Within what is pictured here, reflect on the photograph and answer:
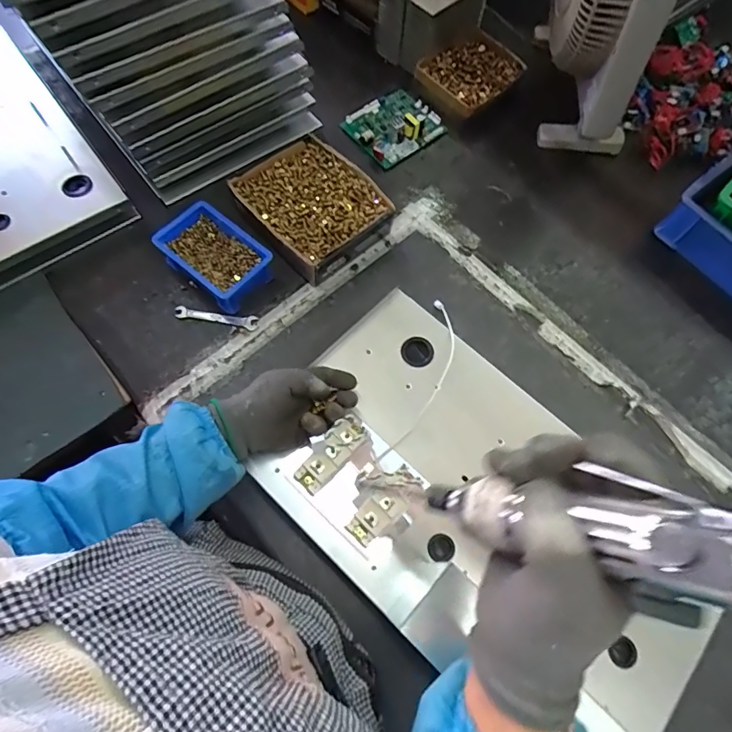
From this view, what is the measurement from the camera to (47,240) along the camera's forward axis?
0.69 m

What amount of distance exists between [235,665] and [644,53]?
0.88m

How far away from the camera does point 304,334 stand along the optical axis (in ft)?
2.15

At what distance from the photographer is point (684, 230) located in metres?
0.73

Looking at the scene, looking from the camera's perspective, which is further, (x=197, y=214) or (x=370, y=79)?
(x=370, y=79)

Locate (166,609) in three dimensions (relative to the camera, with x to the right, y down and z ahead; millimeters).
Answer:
(-108, 132, 251)

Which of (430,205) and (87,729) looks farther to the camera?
(430,205)

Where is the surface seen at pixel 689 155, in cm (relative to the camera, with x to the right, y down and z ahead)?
(57.5, -37.4, 82.2)

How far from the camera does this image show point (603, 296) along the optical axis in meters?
0.72

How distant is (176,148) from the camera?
694 mm

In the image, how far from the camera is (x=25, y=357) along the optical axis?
2.163ft

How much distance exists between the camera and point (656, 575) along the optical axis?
0.655 ft

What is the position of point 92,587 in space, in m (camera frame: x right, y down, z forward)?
(-0.140, 0.113, 0.236)

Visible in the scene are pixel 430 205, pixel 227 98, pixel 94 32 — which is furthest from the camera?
pixel 430 205

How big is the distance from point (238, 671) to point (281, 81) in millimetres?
760

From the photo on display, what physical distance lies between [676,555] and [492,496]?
9.7 centimetres

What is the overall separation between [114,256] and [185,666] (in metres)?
0.65

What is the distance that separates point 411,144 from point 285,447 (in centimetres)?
58.8

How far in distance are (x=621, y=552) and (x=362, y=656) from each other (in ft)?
1.04

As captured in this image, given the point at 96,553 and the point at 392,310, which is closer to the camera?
the point at 96,553

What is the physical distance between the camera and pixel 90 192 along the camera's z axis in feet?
2.29

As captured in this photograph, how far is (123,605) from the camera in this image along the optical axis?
238 mm

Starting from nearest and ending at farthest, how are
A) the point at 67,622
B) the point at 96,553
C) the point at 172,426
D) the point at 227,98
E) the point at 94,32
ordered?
the point at 67,622, the point at 96,553, the point at 172,426, the point at 94,32, the point at 227,98
